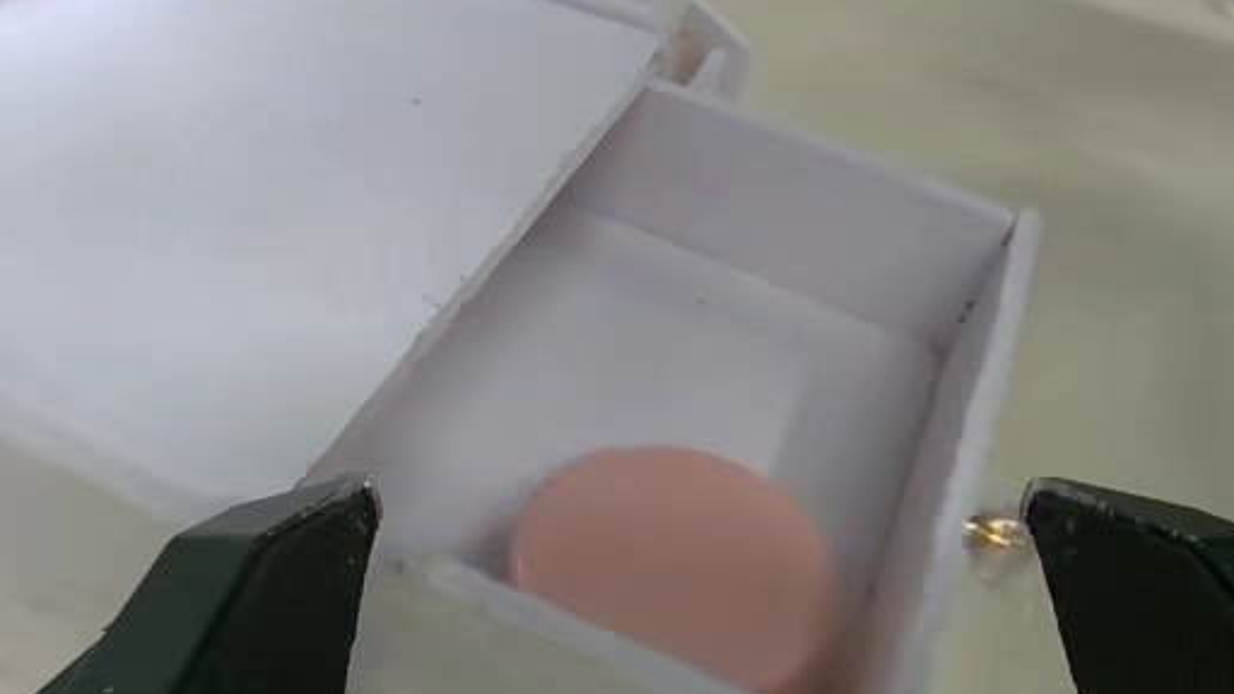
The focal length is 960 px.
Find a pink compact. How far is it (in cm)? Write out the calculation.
Position in the image: (676, 548)
Edge pixels: (543, 489), (836, 619)
Size in the image = √((836 - 543)² + (619 - 489)²) = 321 px
Actual size ≈ 5.4 cm
Depth = focal length · actual size / size in the image = 960 · 5.4 / 321 = 16.1 cm
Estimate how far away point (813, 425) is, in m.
0.21
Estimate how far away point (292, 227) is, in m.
0.17
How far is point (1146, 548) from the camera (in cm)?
7.9
